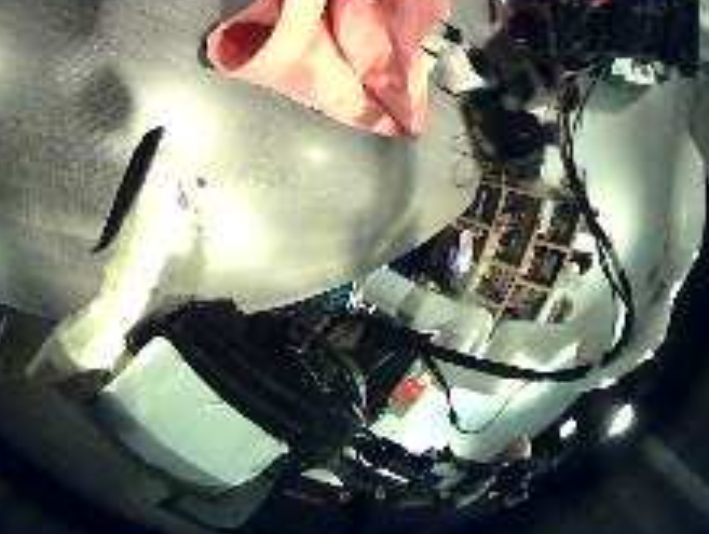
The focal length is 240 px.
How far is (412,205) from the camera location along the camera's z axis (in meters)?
0.493

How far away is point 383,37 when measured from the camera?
122 millimetres

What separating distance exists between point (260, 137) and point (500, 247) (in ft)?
8.777

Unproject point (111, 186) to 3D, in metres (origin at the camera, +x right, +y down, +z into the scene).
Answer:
(-0.163, -0.029, 0.117)

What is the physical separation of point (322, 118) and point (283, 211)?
0.347 ft

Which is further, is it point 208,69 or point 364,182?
point 364,182

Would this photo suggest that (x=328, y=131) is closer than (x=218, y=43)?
No

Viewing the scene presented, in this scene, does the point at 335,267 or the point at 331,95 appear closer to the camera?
the point at 331,95

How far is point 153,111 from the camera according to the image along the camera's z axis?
0.344 feet

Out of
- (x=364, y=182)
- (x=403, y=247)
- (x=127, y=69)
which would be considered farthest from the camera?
(x=403, y=247)

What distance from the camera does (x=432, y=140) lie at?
44.0 cm

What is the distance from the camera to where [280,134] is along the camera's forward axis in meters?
0.189

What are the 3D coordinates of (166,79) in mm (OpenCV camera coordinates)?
(-124, -104, 96)

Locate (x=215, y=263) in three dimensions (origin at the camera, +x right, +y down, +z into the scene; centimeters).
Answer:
(-12.6, 0.8, 22.3)

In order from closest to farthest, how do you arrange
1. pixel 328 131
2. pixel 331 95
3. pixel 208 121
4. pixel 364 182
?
pixel 208 121 → pixel 331 95 → pixel 328 131 → pixel 364 182

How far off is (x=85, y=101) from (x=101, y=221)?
88mm

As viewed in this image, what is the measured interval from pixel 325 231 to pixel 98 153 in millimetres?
254

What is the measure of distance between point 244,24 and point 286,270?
0.263m

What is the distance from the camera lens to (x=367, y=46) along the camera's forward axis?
0.126 m

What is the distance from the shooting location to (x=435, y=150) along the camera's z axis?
470 millimetres

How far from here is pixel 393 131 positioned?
277mm

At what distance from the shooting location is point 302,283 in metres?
0.343

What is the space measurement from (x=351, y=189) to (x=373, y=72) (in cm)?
16.2
